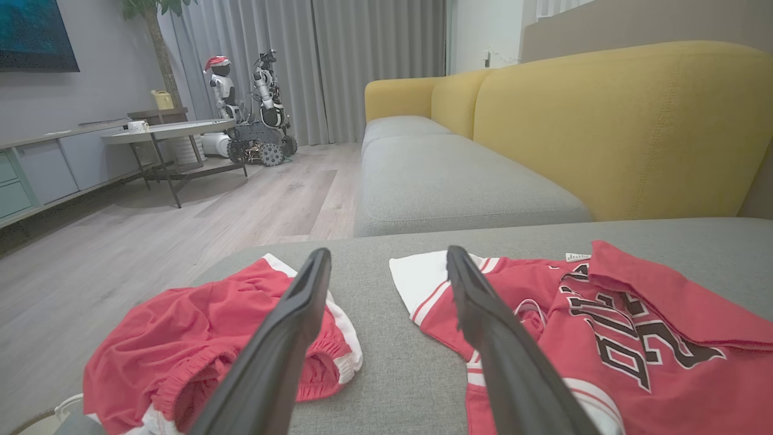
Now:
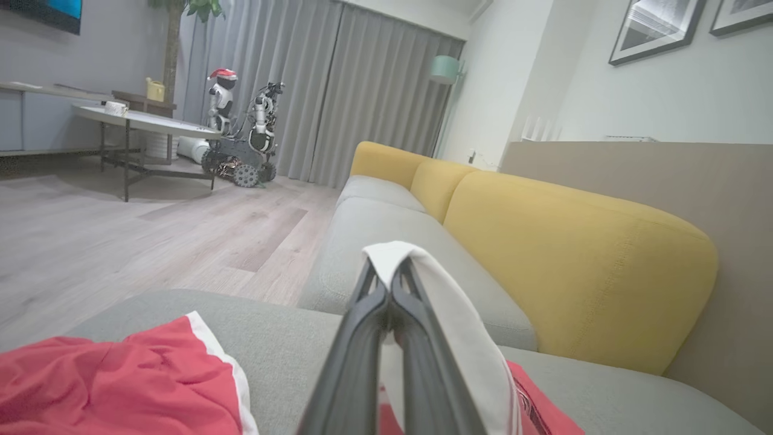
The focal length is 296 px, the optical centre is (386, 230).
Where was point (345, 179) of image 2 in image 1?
[363, 129]
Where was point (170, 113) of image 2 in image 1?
[184, 117]
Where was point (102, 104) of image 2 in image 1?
[125, 128]
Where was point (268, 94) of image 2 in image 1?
[263, 66]
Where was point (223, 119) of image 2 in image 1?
[232, 108]
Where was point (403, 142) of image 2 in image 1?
[411, 72]
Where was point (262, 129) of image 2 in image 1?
[270, 104]
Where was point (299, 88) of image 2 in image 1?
[290, 50]
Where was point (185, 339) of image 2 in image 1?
[268, 273]
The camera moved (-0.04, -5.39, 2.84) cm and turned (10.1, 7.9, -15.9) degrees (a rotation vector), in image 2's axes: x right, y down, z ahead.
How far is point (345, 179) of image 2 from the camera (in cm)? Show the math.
In image 1: (363, 129)
Lens distortion: small
Corrected for the turn = (363, 129) rotated by (-10.1, -7.9, 15.9) degrees = (345, 175)
Parallax in y = 175 − 179 = -4 px, too small to triangulate
Depth ≈ 367.0 cm
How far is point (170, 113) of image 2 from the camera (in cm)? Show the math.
In image 1: (184, 117)
Lens distortion: small
Corrected for the turn = (184, 117) rotated by (-10.1, -7.9, 15.9) degrees = (170, 108)
Parallax in y = 108 − 113 = -5 px, too small to triangulate
Depth ≈ 249.5 cm
